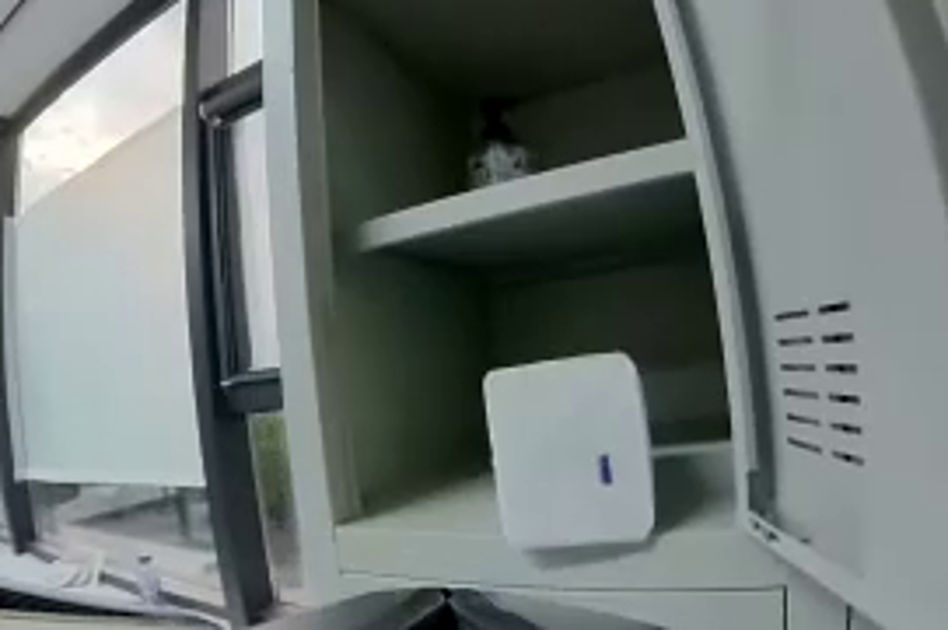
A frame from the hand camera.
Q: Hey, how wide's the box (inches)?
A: 3 inches
